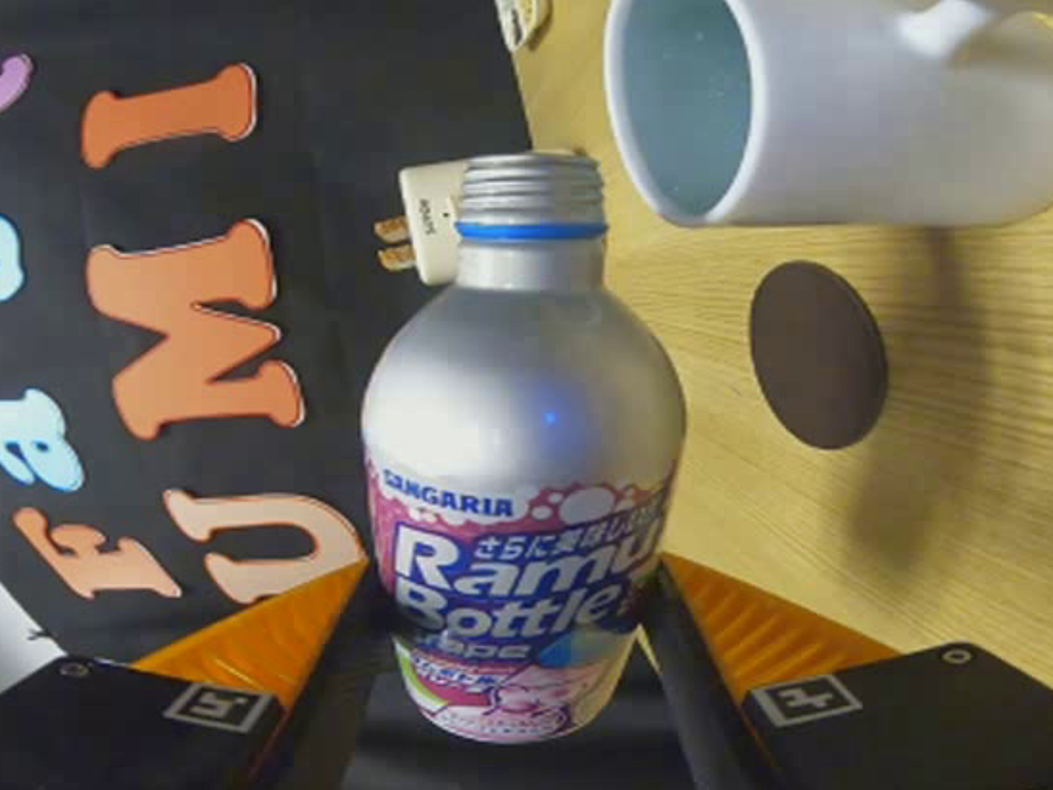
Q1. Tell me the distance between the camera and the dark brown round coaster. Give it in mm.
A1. About 254 mm.

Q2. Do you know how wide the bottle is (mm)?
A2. About 59 mm.

